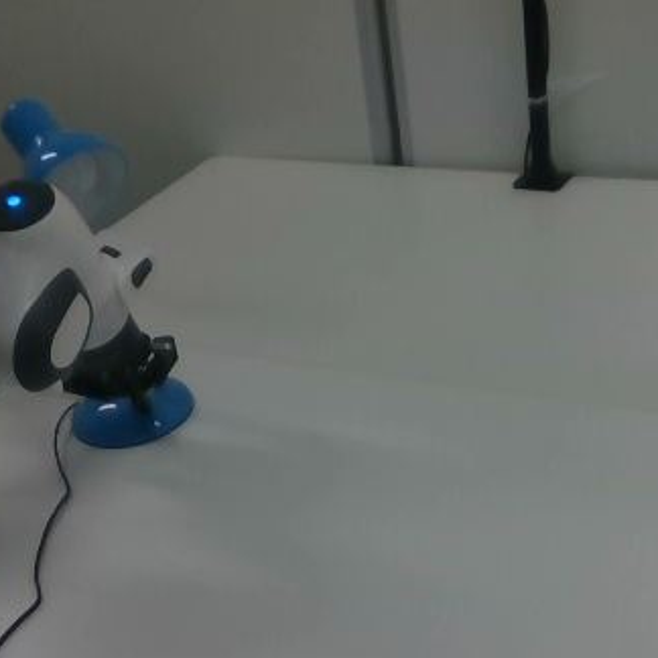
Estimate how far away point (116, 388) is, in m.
1.321
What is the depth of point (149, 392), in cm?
136.0
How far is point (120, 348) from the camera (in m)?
1.238
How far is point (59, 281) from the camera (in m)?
1.085
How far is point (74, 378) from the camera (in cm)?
130.8
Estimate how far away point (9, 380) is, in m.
1.076
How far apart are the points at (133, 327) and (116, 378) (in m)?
0.079
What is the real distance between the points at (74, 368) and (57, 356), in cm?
21.8
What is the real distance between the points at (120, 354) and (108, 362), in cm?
1.5
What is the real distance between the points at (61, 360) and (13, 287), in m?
0.077
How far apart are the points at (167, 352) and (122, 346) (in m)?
0.072
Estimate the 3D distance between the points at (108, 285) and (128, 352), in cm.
9.8
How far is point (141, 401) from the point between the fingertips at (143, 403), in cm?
2.1
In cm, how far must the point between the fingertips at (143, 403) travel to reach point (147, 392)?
3.1
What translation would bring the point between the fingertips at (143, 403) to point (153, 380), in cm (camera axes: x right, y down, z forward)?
2.1, -2.3, -5.4
